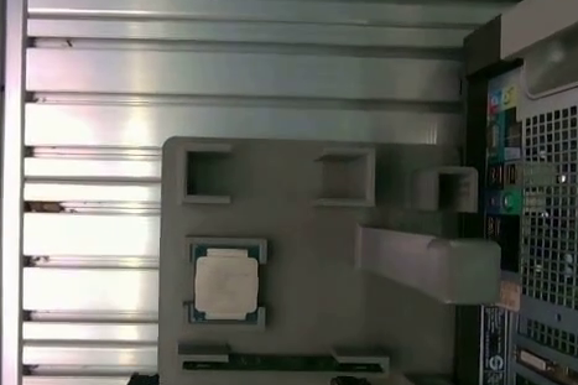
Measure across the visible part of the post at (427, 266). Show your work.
Real size: about 2.9 cm
Edges: (424, 295), (431, 235)
Size in the image = sqrt((431 - 424)^2 + (295 - 235)^2) = 60 px
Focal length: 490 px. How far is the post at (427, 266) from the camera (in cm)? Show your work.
Depth = focal length * real size / size in the image = 490 * 2.9 / 60 = 23.7 cm
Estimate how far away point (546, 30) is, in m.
0.264
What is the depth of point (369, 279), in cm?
35.3
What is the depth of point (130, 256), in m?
0.354
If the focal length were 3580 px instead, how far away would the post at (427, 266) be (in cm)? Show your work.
Depth = focal length * real size / size in the image = 3580 * 2.9 / 60 = 173.0 cm
